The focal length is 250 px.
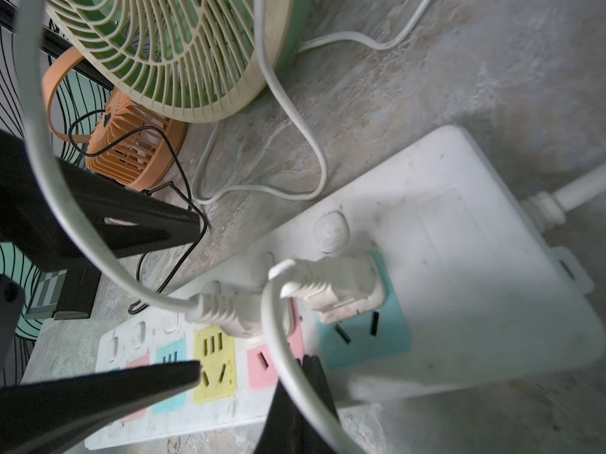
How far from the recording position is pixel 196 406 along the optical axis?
0.14 meters

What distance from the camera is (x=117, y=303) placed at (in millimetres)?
307

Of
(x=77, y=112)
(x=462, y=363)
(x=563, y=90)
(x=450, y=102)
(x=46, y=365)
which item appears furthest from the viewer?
(x=77, y=112)

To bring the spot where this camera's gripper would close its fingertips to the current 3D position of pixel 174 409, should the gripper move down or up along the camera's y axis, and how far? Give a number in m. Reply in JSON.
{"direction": "down", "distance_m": 0.050}

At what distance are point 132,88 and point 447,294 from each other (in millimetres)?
277

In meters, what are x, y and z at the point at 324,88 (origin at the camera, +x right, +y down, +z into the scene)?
(0.017, -0.101, 0.197)

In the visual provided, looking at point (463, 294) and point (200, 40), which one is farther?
point (200, 40)

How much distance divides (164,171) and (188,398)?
0.866 ft

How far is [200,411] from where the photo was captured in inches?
5.41

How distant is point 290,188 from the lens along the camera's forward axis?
0.616ft

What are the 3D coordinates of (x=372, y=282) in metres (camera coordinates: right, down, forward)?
(0.026, 0.020, 0.097)

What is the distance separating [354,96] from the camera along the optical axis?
0.581 ft

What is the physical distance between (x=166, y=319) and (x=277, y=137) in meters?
0.15

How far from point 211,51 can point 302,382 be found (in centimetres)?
19.6

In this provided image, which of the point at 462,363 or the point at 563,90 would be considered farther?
the point at 563,90

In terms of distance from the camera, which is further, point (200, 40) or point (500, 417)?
point (200, 40)

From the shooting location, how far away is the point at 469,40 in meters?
0.14

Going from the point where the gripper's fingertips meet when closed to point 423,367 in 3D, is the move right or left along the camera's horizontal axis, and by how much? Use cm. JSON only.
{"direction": "right", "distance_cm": 4.2}

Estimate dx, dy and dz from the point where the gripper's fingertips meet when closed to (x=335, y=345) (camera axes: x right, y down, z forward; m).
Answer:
(0.015, -0.004, 0.009)

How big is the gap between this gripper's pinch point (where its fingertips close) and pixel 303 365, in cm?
1.0

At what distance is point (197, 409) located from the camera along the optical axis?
0.14 metres

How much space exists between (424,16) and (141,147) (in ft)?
1.00

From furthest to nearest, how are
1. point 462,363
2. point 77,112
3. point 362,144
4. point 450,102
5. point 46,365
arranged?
point 77,112 > point 46,365 > point 362,144 > point 450,102 > point 462,363

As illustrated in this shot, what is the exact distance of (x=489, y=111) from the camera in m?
0.12

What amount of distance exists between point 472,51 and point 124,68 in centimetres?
25.7

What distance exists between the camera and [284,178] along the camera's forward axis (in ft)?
0.64

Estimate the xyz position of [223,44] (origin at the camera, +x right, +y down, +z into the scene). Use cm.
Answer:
(-5.4, -11.6, 17.0)
